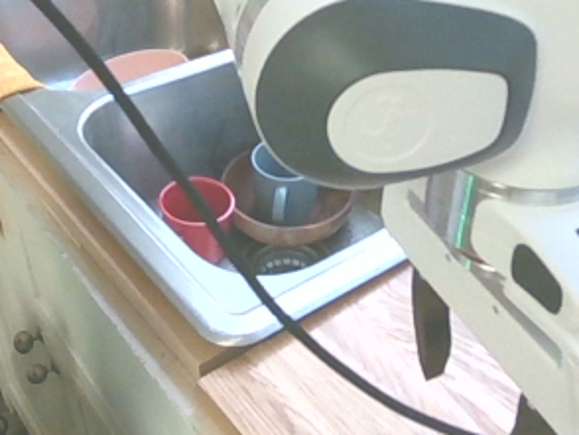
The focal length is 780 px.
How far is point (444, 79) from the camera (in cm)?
28.4
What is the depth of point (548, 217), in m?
0.346
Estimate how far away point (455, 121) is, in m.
0.295
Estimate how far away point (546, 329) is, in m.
0.373
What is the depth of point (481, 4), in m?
0.287
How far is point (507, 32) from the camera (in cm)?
28.6
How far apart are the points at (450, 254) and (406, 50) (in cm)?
19.3
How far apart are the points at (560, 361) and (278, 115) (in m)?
0.185
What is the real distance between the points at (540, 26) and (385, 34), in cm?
6.6
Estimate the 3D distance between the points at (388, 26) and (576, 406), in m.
0.204
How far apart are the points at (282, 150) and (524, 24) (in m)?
0.103
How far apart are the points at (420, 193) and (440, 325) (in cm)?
10.0
